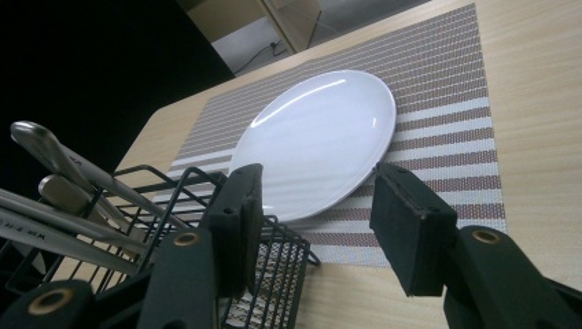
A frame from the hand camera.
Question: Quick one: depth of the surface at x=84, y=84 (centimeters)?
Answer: 126.5 cm, roughly.

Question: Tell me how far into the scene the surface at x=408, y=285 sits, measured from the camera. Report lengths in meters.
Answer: Around 0.076 m.

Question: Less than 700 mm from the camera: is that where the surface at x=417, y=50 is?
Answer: Yep.

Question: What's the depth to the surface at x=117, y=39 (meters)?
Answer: It's 1.378 m away.

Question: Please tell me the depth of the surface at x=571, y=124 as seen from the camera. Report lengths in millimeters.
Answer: 202 mm or so.

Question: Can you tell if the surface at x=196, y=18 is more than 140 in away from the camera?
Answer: Nope.

